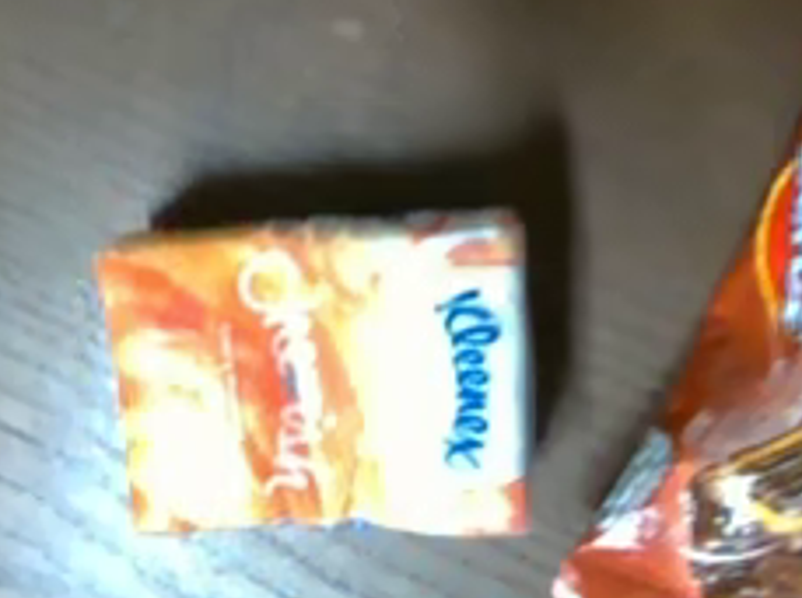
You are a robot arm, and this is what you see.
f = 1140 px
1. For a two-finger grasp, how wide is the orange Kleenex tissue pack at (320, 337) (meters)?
0.068 m
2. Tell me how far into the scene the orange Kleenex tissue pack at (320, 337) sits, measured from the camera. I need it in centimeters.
18.6 cm
